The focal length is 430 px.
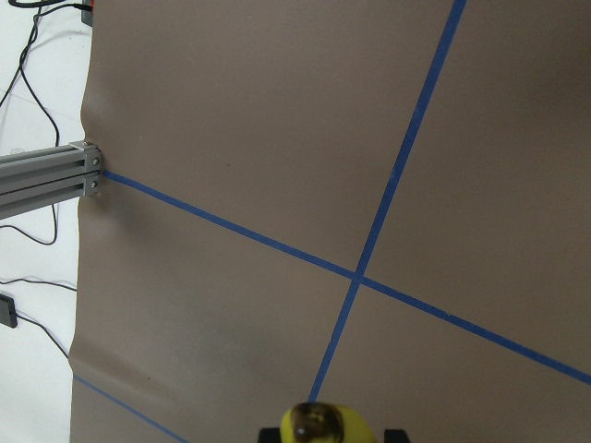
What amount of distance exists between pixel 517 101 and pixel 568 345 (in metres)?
0.24

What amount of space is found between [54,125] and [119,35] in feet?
1.01

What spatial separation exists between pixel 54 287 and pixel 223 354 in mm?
469

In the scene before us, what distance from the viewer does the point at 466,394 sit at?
0.48 metres

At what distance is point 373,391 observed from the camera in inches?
20.48

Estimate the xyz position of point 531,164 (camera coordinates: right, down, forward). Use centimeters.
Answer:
(21.3, -5.0, 38.4)

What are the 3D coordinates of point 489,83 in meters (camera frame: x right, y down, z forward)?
(0.172, -0.121, 0.377)

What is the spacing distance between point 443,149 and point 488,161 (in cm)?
4.2

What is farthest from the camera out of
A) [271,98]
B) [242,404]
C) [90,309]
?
[90,309]

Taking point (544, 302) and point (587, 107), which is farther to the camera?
point (544, 302)

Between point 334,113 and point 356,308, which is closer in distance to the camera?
point 334,113

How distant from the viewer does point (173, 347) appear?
625mm

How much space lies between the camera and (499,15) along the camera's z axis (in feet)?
1.18

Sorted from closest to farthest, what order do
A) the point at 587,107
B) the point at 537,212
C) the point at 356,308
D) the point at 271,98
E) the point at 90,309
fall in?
the point at 587,107
the point at 537,212
the point at 271,98
the point at 356,308
the point at 90,309

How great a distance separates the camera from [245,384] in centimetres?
59.5

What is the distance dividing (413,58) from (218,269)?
1.111 ft

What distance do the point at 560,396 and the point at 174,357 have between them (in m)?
0.49

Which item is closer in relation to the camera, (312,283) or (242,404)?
(312,283)

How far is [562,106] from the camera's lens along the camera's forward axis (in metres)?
0.36

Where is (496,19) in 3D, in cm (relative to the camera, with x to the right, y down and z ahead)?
(17.1, -17.1, 36.1)

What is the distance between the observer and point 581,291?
400mm

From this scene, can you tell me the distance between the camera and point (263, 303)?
1.776ft

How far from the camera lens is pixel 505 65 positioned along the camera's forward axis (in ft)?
1.21
